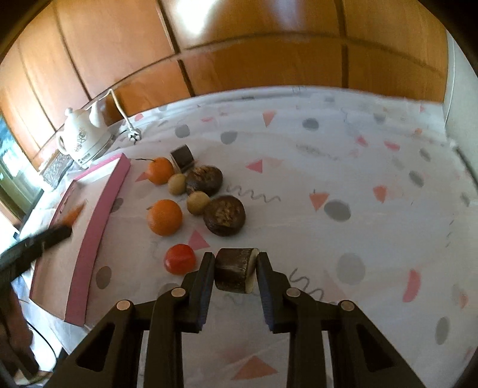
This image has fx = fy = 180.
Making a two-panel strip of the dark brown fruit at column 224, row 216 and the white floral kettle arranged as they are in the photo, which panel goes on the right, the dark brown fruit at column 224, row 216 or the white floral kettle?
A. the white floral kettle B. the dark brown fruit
B
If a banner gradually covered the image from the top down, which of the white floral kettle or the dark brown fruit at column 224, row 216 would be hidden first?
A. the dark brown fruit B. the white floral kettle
B
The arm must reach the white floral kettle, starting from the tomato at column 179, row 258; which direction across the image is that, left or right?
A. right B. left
B
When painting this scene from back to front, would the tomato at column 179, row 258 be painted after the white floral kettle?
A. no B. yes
B
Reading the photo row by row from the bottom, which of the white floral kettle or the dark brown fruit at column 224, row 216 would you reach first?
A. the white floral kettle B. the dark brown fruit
B
